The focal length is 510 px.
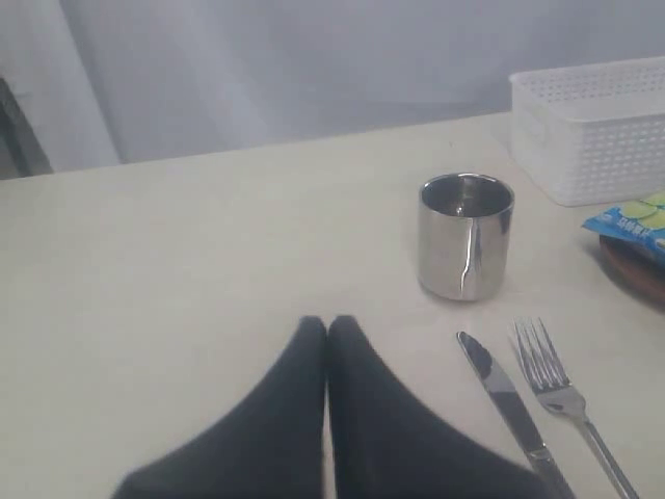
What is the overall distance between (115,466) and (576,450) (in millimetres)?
253

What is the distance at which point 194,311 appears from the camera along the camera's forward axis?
397mm

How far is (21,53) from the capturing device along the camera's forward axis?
0.71m

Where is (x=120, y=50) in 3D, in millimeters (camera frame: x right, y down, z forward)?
(-321, -270, 790)

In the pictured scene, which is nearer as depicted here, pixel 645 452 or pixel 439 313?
pixel 645 452

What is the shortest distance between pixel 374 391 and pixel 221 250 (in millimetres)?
400

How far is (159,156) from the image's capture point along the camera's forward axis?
0.90 metres

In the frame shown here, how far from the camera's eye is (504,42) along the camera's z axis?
958 mm

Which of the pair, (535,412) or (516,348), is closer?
(535,412)

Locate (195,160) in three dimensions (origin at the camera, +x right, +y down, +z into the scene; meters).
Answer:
(-0.167, -0.082, 0.639)

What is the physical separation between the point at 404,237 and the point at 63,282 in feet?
0.98

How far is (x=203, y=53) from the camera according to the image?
0.84 meters

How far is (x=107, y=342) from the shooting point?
1.230 ft

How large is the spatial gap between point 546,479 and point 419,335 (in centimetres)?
11.9

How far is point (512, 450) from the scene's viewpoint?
0.28 metres

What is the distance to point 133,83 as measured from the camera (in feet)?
2.69

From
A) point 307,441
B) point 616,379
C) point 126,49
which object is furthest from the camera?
point 126,49

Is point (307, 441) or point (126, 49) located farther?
point (126, 49)

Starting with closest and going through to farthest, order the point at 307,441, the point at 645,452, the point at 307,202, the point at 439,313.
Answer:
the point at 307,441, the point at 645,452, the point at 439,313, the point at 307,202

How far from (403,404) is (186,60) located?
847 millimetres

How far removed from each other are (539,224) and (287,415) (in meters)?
0.44

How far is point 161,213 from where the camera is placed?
533 mm

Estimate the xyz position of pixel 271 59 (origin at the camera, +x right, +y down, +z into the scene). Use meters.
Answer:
(-0.099, -0.284, 0.876)
